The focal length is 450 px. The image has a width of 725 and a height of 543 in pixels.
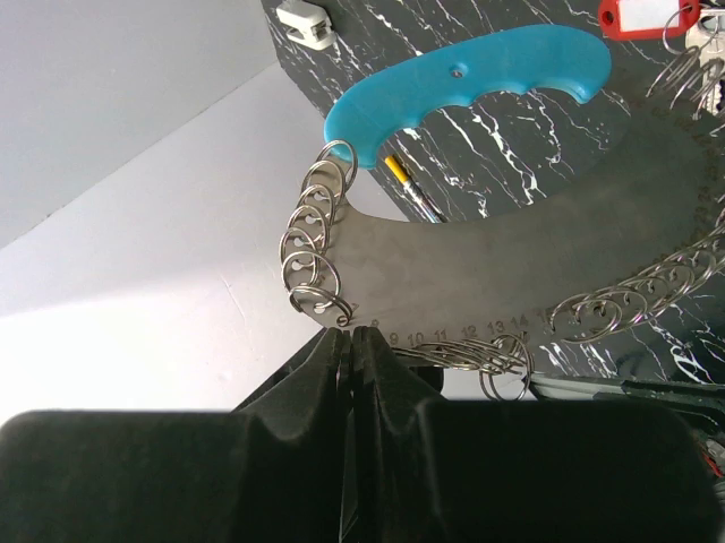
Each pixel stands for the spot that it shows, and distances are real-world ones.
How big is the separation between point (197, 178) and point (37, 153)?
23.8 cm

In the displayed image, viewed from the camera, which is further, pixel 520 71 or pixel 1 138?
pixel 1 138

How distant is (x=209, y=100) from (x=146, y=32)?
0.194m

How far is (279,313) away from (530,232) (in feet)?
2.116

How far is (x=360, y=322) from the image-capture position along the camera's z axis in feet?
0.513

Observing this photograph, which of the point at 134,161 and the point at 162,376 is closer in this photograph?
the point at 162,376

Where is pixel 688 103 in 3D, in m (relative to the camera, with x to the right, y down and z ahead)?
(0.135, -0.072, 0.183)

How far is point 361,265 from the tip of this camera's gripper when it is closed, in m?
0.025

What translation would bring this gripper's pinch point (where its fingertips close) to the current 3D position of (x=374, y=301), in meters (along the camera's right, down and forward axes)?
(0.012, -0.008, 0.010)

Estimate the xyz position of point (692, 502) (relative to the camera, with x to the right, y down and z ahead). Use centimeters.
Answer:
(2.2, 1.5, 3.0)

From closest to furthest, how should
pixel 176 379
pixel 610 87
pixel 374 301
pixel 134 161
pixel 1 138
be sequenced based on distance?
pixel 374 301 < pixel 610 87 < pixel 1 138 < pixel 176 379 < pixel 134 161

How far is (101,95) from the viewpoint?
660mm

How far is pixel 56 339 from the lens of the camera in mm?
764

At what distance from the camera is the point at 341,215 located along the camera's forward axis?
165mm

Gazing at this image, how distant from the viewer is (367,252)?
0.537 feet

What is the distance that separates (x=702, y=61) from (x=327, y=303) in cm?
19.0

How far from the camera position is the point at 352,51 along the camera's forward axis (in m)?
0.502

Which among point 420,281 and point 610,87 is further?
point 610,87

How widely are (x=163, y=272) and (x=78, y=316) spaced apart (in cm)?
16.4

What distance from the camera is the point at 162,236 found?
790 mm

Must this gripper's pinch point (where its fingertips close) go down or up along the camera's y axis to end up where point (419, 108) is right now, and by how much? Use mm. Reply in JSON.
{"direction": "up", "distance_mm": 77}

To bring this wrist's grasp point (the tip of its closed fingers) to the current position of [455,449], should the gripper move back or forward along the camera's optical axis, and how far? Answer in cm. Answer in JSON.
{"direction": "back", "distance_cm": 11.0}

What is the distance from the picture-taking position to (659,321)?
0.335m

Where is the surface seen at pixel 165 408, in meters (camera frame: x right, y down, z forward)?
(-0.334, 0.225, 0.749)

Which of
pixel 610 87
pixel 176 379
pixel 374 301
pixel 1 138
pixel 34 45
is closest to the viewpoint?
pixel 374 301

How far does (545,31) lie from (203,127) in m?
0.774

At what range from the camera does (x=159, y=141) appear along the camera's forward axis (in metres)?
0.815
